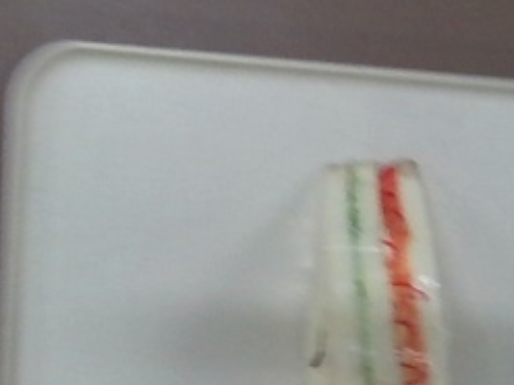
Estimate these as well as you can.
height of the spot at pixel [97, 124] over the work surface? Its height is 0 mm.
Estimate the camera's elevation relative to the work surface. It's 421 mm up.
